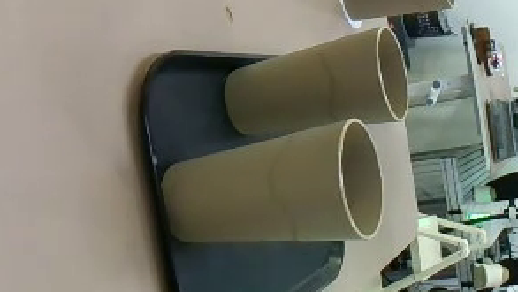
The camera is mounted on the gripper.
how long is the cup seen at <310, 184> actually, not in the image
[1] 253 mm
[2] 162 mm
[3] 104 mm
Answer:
2
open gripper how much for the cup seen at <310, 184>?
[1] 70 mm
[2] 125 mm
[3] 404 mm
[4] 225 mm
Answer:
1
